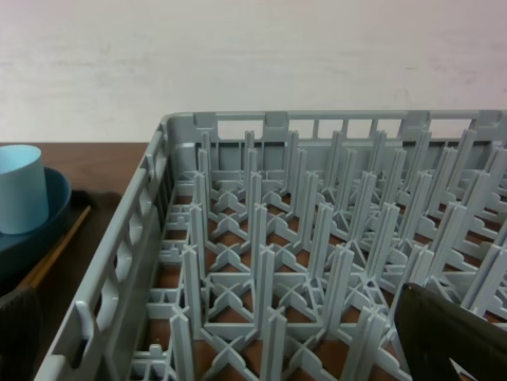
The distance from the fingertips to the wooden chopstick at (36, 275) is 0.296 meters.
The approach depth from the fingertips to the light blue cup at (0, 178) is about 0.233 meters.
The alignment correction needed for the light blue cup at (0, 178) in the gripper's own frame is 0.217 meters to the left and 0.057 meters down.
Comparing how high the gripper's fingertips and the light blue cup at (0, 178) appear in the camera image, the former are lower.
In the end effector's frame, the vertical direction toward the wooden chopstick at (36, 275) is down.
